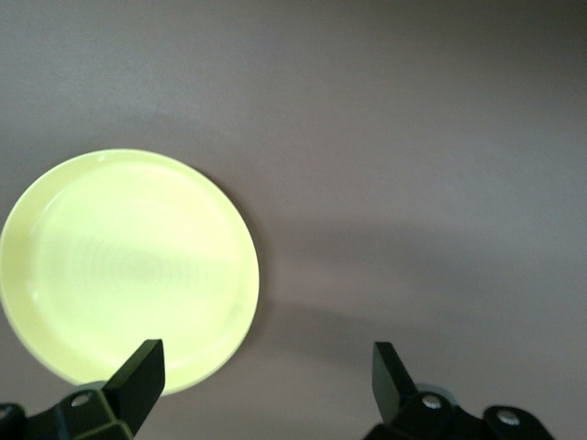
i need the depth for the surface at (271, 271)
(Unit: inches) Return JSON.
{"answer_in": 10.9}
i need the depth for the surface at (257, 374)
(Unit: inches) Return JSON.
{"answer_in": 11.3}
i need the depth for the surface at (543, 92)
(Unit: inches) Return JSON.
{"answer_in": 10.5}
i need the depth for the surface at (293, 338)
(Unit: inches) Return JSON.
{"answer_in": 11.2}
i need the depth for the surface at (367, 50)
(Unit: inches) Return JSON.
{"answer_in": 10.1}
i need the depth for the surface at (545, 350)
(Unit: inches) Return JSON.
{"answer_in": 11.7}
